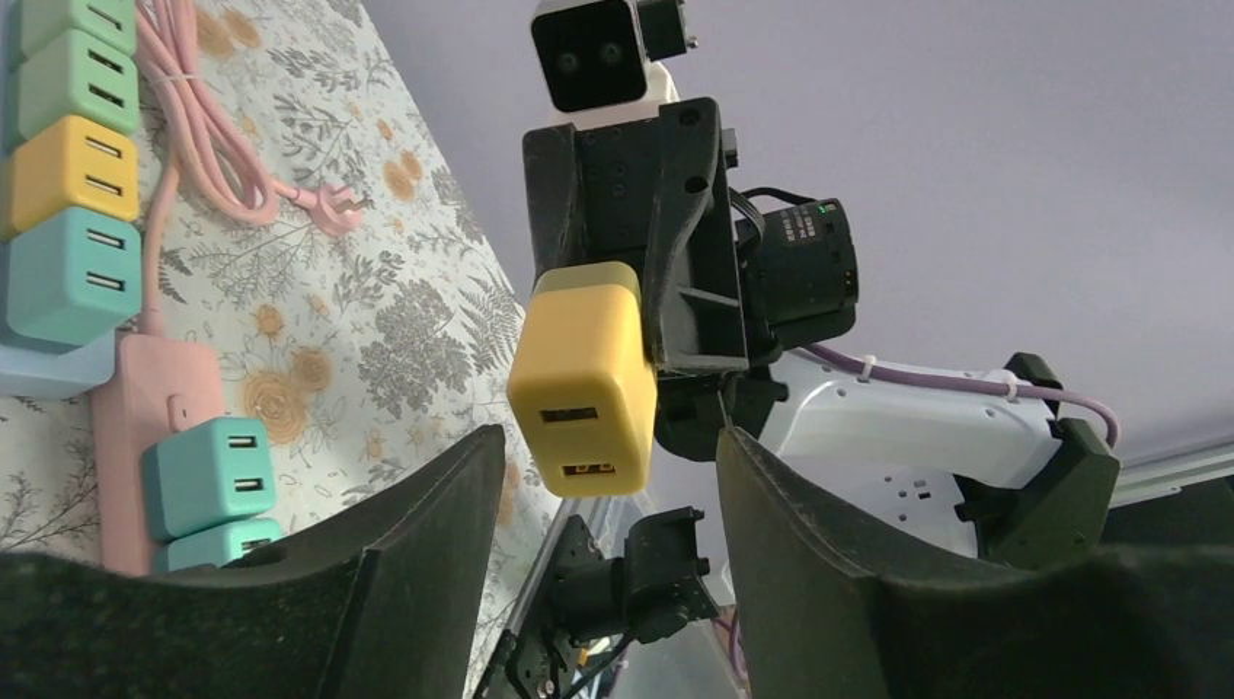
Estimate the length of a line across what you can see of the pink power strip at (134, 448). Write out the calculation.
Real size ≈ 8.4 cm
Opposite edges: (100, 523), (185, 342)
Size in pixels = √((185 - 100)² + (523 - 342)²) = 200 px
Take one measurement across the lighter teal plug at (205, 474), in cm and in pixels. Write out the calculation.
Real size ≈ 4.0 cm
Opposite edges: (192, 428), (221, 525)
Size in pixels = √((221 - 192)² + (525 - 428)²) = 101 px
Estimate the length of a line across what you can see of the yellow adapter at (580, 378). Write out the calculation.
Real size ≈ 5.6 cm
Opposite edges: (572, 266), (590, 496)
Size in pixels = √((590 - 572)² + (496 - 266)²) = 231 px
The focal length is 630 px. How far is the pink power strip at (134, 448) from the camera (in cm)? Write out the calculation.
Depth = focal length × real size / size in pixels = 630 × 8.4 / 200 = 26.5 cm
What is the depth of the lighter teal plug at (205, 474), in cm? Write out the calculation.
Depth = focal length × real size / size in pixels = 630 × 4.0 / 101 = 25.0 cm
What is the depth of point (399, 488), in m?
0.101
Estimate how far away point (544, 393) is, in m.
0.133
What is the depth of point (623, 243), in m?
0.240
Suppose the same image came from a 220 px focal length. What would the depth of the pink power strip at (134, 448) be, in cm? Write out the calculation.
Depth = focal length × real size / size in pixels = 220 × 8.4 / 200 = 9.2 cm
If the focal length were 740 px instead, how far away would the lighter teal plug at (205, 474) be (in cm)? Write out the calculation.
Depth = focal length × real size / size in pixels = 740 × 4.0 / 101 = 29.3 cm
